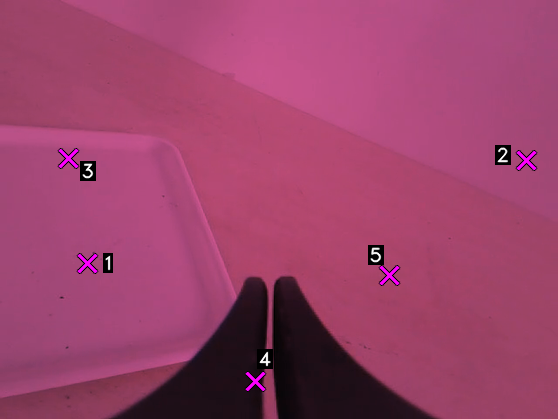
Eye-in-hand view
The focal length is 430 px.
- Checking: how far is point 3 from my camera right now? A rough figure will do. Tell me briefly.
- About 0.41 metres from the camera.
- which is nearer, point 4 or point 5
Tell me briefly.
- Point 4.
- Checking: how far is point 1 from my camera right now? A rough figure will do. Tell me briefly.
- Depth: 0.32 metres.
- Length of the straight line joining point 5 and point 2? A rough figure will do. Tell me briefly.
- About 0.32 metres.
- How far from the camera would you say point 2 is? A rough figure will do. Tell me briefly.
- Estimated at 0.60 metres.
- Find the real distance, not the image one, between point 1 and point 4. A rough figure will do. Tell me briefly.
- 0.29 metres or so.
